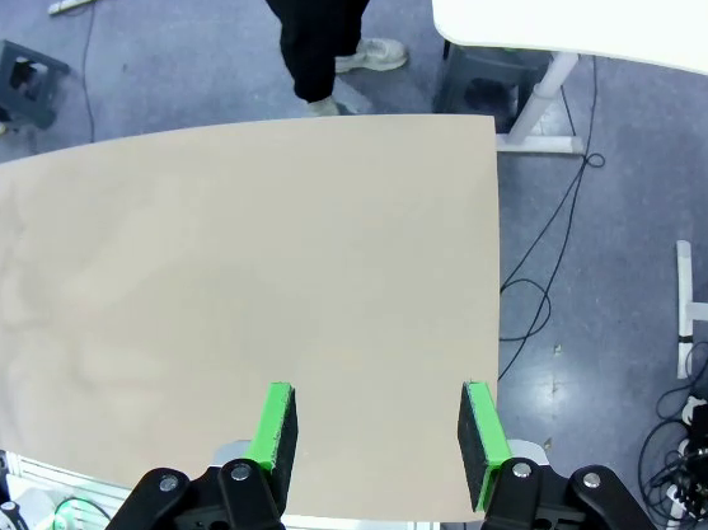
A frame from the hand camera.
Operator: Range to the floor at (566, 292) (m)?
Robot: 1.450
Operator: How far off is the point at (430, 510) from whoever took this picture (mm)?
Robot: 608
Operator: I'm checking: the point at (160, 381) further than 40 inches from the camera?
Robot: No.
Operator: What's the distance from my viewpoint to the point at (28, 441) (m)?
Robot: 0.702
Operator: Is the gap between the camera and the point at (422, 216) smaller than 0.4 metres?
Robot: No.
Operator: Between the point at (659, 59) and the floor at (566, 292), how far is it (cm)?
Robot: 97.5
